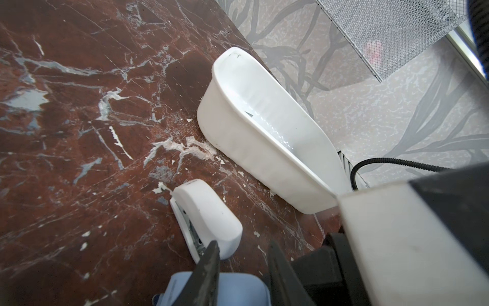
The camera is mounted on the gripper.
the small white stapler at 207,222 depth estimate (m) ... 0.116
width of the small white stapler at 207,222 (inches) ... 1.6
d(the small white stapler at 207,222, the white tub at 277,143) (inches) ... 3.7
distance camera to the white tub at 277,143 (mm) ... 168
